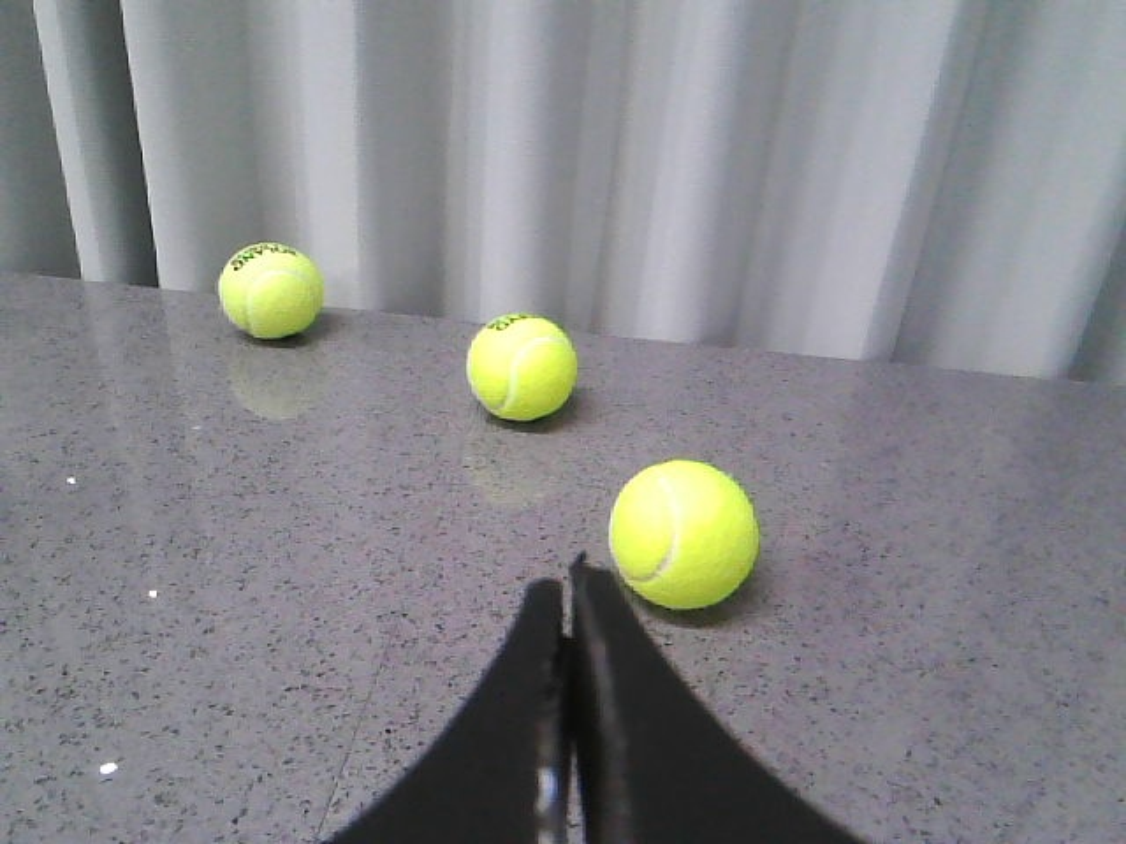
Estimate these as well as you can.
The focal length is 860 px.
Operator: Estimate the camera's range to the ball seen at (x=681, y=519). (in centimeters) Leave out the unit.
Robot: 37.0
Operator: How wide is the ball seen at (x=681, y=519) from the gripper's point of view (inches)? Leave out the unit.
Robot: 2.5
